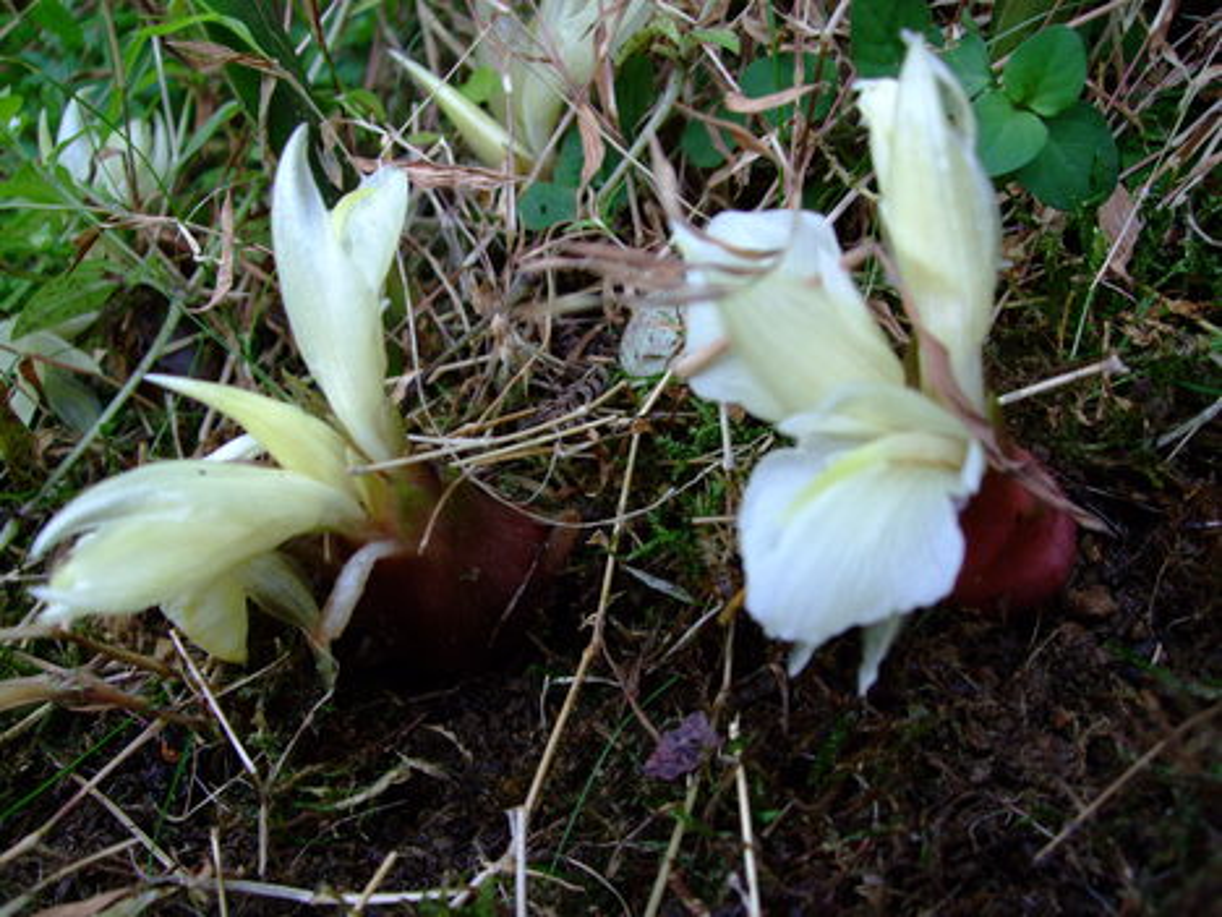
how long is the curved petal near column 936, row 205
Answer in cm. Digits only.
Answer: 5.0
open gripper how much for the small green leaf near column 1074, row 160? Answer in cm. Digits only.
Answer: 1.3
Distance from the small green leaf near column 1074, row 160 to the dry leaf fragment near column 682, row 748? Answer in cm. Digits only.
Answer: 11.8
